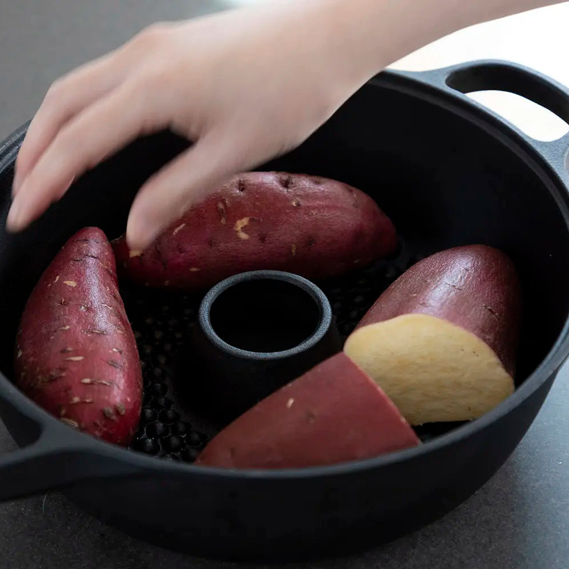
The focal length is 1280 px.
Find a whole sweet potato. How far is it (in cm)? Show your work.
Location: (265, 234)
Opposite edges: (116, 257), (386, 216)
Apparent size = sqrt((386 - 116)^2 + (257 - 216)^2) = 273 px
Actual size: about 12.0 cm
Depth = focal length * actual size / apparent size = 1280 * 12.0 / 273 = 56.3 cm
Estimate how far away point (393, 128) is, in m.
0.579
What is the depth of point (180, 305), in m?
0.580
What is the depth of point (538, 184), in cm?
51.9
